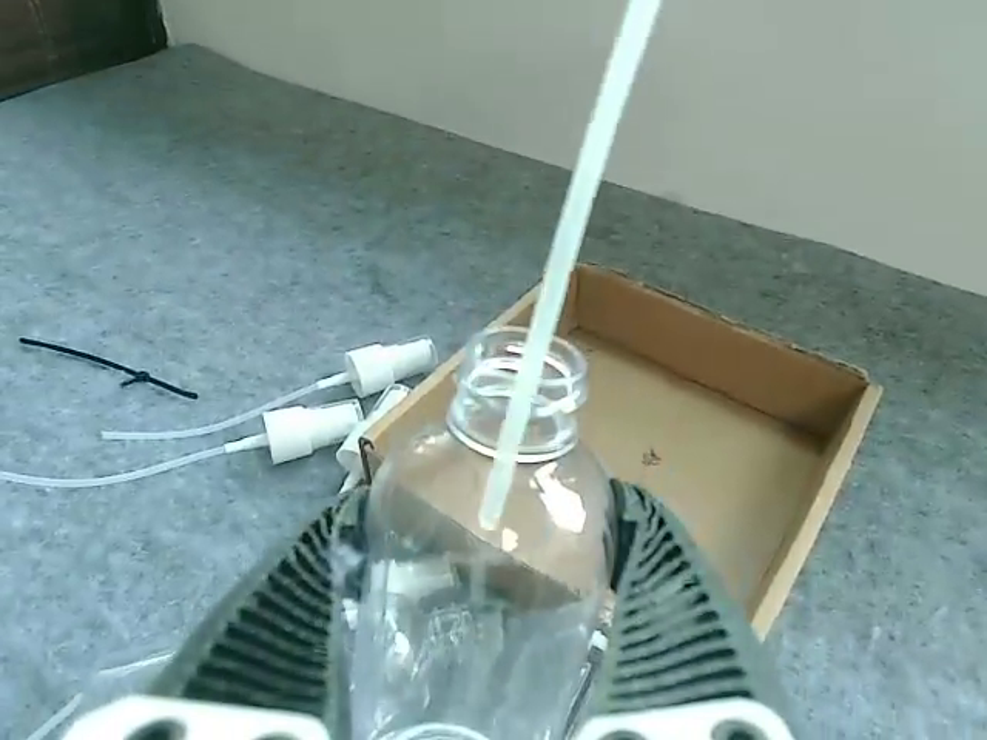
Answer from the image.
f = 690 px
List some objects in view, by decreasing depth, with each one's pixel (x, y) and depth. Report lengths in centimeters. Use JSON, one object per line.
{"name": "black twist tie", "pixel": [138, 376], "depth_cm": 33.7}
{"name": "white spray pump", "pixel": [370, 369], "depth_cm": 32.4}
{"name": "cardboard box", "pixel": [751, 437], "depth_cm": 32.0}
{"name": "white spray pump", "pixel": [292, 433], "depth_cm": 29.6}
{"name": "white spray pump", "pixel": [347, 455], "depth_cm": 29.1}

